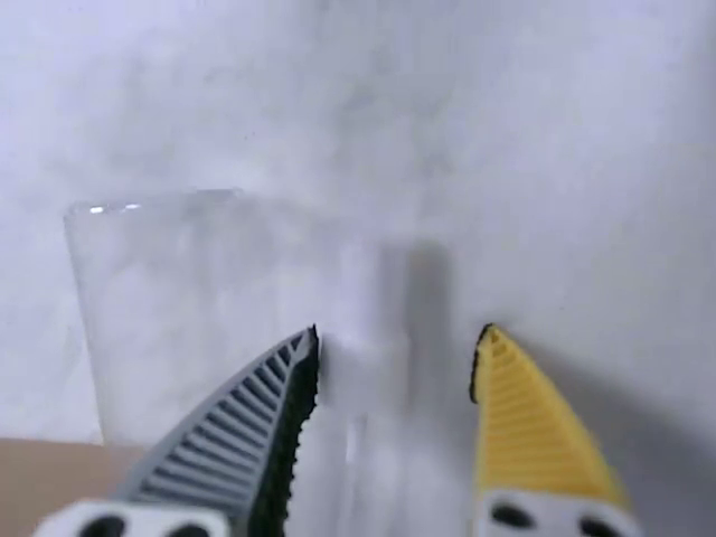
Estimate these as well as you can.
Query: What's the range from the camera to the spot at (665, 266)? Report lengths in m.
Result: 0.135 m
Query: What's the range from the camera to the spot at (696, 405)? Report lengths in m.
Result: 0.138 m
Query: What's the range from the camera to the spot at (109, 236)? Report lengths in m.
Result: 0.192 m
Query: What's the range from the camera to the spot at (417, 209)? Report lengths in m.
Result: 0.150 m
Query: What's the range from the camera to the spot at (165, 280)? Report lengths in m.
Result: 0.185 m
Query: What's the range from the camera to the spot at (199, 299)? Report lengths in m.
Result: 0.181 m
